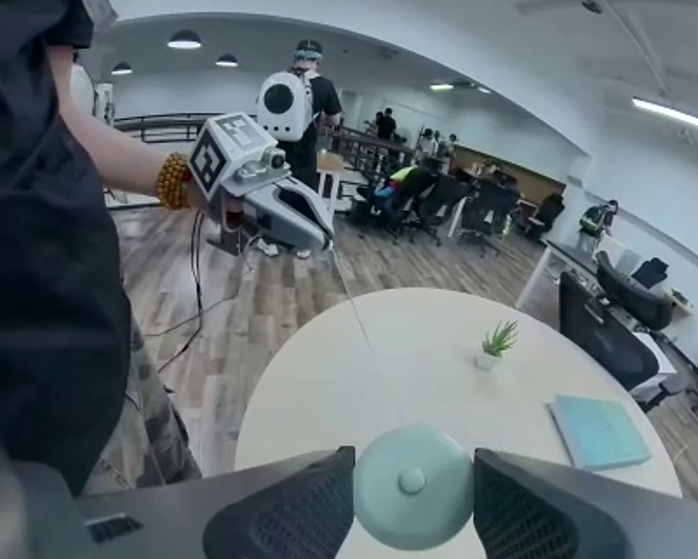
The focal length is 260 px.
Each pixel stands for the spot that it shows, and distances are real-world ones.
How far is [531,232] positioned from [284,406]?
6.287 metres

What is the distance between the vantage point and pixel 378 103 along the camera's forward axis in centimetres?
597.2

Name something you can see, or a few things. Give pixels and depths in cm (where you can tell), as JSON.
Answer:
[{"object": "thin white tape", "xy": [350, 298]}, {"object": "round pale-green tape measure", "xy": [409, 486], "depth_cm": 7.8}]

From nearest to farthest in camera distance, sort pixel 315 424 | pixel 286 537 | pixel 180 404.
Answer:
pixel 286 537
pixel 315 424
pixel 180 404

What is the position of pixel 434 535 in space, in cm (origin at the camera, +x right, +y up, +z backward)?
(2.7, -9.5, -6.7)

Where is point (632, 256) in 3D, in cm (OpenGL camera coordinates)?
(244.1, 32.6, -151.9)

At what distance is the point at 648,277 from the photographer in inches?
96.83

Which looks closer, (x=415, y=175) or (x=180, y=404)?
(x=180, y=404)

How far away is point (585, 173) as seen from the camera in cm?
365.9

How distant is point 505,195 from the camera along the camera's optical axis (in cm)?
294.3

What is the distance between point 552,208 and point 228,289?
5794 mm

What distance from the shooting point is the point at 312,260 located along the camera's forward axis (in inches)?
98.44

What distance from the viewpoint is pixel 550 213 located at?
14.688 ft

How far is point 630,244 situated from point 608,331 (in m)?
4.658

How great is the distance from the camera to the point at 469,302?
0.773m

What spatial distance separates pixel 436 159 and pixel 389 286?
1.329 m

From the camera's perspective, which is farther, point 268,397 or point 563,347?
point 563,347

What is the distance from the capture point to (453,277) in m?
2.704
